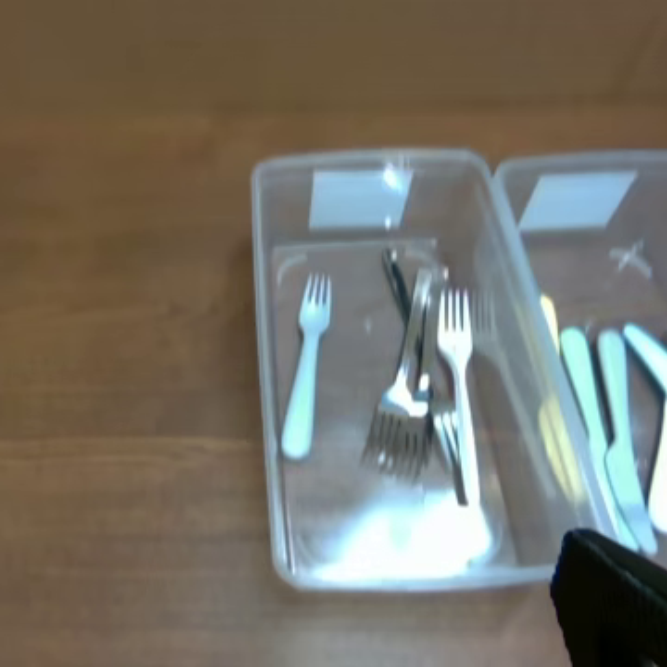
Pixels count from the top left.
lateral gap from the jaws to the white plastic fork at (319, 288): 46 millimetres to the right
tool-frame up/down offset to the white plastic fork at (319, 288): 118 millimetres down
